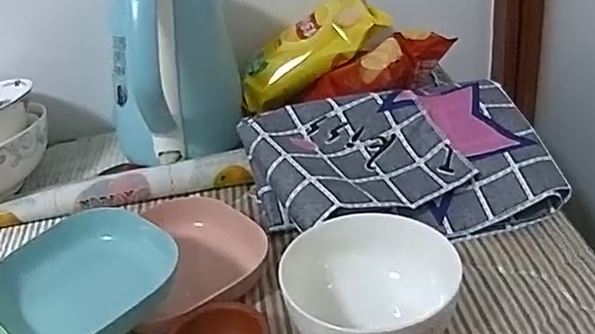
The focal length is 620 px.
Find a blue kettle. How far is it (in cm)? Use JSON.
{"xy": [172, 65], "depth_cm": 54.7}
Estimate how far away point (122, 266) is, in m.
0.43
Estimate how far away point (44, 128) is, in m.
0.59
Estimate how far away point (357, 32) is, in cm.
62.5
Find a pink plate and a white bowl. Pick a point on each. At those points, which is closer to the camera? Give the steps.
Pink plate: at (222, 249), depth ~ 51.2 cm
White bowl: at (367, 285), depth ~ 44.7 cm
Compare the depths: 44.7 < 51.2
Closer to the camera: white bowl
